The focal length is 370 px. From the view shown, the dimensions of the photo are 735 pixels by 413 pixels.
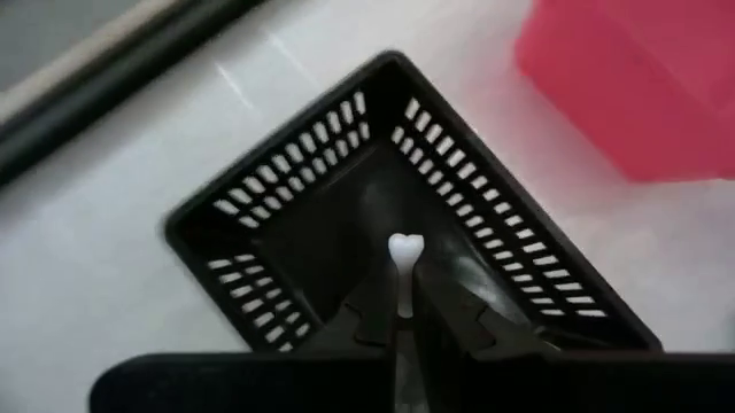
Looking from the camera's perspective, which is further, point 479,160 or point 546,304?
point 546,304

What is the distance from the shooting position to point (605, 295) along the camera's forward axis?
0.14 meters

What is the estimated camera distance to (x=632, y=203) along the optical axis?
0.20m

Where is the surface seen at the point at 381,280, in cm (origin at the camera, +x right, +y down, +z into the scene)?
(0.3, 1.7, 8.9)

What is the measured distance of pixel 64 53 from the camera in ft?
0.64

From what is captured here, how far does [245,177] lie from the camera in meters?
0.14

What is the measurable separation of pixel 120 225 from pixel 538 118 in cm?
22.4

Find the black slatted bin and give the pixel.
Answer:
(391, 218)

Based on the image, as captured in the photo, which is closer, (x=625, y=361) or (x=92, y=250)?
(x=625, y=361)

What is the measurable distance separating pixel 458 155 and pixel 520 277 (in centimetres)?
6.7

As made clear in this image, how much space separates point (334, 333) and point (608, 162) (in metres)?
0.20

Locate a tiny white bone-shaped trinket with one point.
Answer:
(403, 248)

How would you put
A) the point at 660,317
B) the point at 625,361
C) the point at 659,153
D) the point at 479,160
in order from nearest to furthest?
the point at 625,361, the point at 479,160, the point at 659,153, the point at 660,317

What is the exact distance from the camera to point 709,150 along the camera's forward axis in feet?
0.48

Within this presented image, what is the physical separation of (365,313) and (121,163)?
0.18 meters

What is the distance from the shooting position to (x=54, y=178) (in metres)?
0.18

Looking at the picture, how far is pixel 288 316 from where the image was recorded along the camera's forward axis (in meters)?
0.16

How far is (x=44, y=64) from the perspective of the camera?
195 mm

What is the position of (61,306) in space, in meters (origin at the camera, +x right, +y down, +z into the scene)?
(-0.149, 0.047, 0.177)
